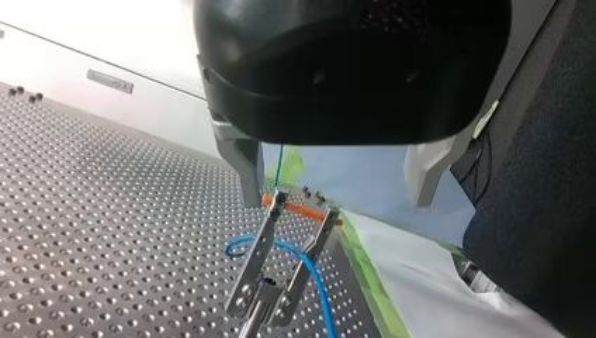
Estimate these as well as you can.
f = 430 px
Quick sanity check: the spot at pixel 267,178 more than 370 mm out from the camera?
Yes.
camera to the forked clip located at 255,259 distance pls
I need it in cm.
19.1 cm.
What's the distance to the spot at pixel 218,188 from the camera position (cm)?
66.6 cm.
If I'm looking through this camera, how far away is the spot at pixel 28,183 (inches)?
17.6 in.
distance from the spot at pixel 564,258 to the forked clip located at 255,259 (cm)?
71.1 cm.
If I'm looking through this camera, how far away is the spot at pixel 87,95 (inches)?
45.7 in.
